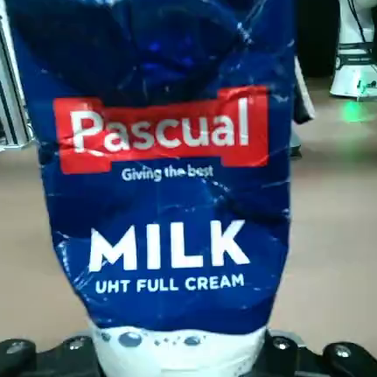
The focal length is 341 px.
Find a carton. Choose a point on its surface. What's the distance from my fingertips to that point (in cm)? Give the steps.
Where the fingertips would meet: pixel (193, 310), depth ≈ 15.6 cm
Carton: pixel (166, 179), depth ≈ 8.4 cm
Forward = object depth - fingertip depth = 8.4 - 15.6 = -7.2 cm
Right of the fingertips ≈ -0.3 cm
Down from the fingertips ≈ -5.6 cm
Distance = √(forward² + right² + down²) = √((-7.2)² + (-0.3)² + (-5.6)²) = 9.1 cm
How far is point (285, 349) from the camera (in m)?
0.104
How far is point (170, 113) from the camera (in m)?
0.080
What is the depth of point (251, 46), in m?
0.076
